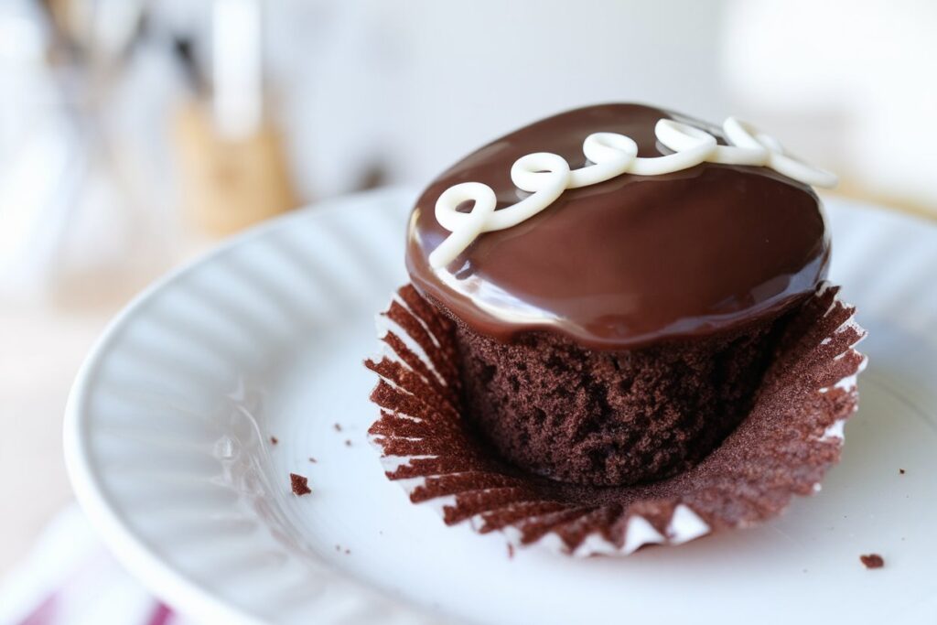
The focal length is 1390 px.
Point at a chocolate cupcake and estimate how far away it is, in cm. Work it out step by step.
Location: (617, 337)
Opposite edges: (369, 430), (826, 265)
Span in pixels = √((826 − 369)² + (430 − 265)²) = 486 px
Actual span ≈ 8.3 cm
Depth = focal length × actual span / span in pixels = 1390 × 8.3 / 486 = 23.7 cm
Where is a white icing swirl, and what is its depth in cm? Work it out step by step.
Location: (607, 167)
Opposite edges: (437, 212), (831, 173)
Span in pixels = √((831 − 437)² + (212 − 173)²) = 396 px
Actual span ≈ 6.8 cm
Depth = focal length × actual span / span in pixels = 1390 × 6.8 / 396 = 23.9 cm
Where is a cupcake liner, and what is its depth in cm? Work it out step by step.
Location: (631, 510)
Opposite edges: (377, 446), (842, 438)
Span in pixels = √((842 − 377)² + (446 − 438)²) = 465 px
Actual span ≈ 8.0 cm
Depth = focal length × actual span / span in pixels = 1390 × 8.0 / 465 = 23.9 cm
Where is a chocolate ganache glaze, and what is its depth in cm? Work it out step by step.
Location: (624, 242)
Opposite edges: (406, 246), (826, 239)
Span in pixels = √((826 − 406)² + (246 − 239)²) = 420 px
Actual span ≈ 7.0 cm
Depth = focal length × actual span / span in pixels = 1390 × 7.0 / 420 = 23.2 cm
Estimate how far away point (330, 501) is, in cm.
24.6
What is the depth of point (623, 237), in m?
0.228
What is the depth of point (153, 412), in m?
0.253
